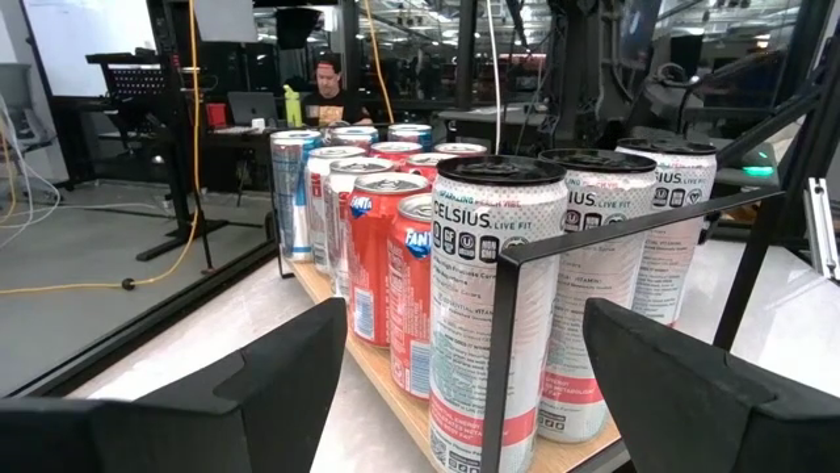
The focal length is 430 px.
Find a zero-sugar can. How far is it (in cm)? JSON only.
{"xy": [410, 238], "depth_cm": 22.9}
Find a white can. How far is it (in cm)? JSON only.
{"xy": [687, 168], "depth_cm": 23.1}
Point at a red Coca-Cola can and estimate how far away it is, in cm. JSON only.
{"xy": [381, 189], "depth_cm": 28.1}
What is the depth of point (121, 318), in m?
1.935
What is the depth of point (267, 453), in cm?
6.5
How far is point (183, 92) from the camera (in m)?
1.953
